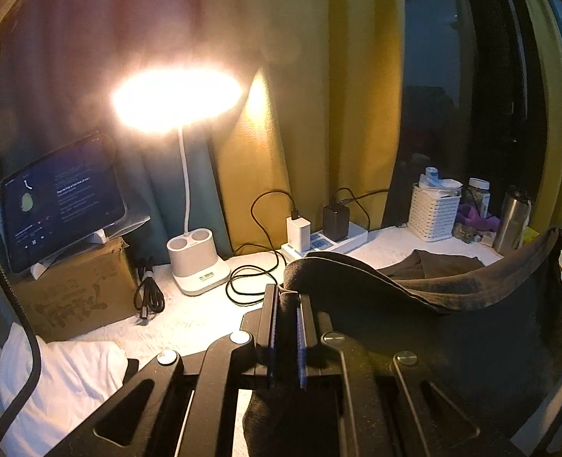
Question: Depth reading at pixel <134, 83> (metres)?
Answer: 0.207

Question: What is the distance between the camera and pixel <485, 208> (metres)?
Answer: 0.477

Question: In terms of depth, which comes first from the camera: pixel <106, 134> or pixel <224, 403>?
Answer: pixel <224, 403>

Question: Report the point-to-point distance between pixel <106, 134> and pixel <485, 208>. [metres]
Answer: 0.894

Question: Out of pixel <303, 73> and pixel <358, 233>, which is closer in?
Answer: pixel <303, 73>

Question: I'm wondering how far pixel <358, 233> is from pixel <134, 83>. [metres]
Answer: 0.497

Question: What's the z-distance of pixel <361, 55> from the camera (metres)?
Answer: 0.325

